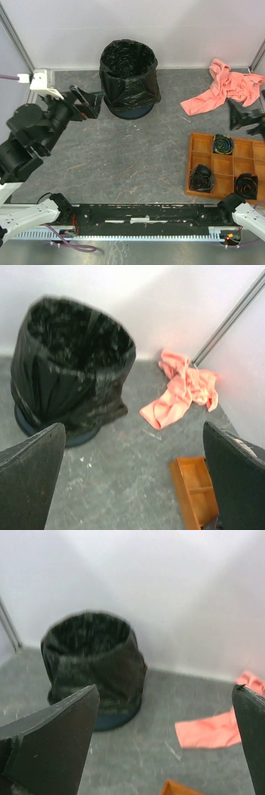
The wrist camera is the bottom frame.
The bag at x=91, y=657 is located 421 mm from the end effector's fingertips.
